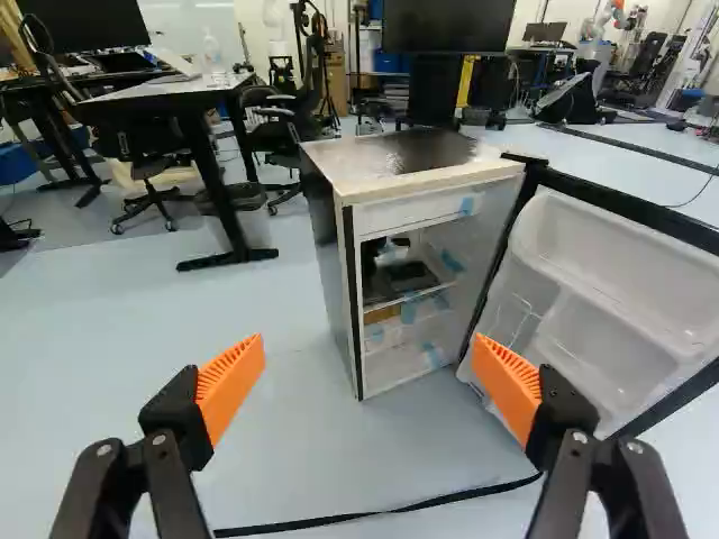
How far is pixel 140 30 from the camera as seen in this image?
1.571 m

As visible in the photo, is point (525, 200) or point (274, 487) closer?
point (525, 200)

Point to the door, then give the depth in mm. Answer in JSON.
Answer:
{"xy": [624, 297], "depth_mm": 499}

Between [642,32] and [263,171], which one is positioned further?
[642,32]

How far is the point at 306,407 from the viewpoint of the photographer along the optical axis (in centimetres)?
97.4

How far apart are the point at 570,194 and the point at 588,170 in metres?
3.220

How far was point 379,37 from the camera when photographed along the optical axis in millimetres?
3608

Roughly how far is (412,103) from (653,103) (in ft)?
20.121

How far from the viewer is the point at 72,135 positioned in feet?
6.937

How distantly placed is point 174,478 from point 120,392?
52.70 inches

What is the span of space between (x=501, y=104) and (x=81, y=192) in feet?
17.394

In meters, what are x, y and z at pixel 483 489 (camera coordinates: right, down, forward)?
(0.336, 0.620, 0.792)

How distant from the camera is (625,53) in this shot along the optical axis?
5562mm

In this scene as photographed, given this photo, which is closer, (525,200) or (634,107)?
(525,200)

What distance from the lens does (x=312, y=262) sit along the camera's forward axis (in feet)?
5.316

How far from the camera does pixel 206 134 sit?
1005mm

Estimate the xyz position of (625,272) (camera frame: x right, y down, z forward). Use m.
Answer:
(0.476, -0.018, 0.493)

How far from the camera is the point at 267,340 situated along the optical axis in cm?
119.4
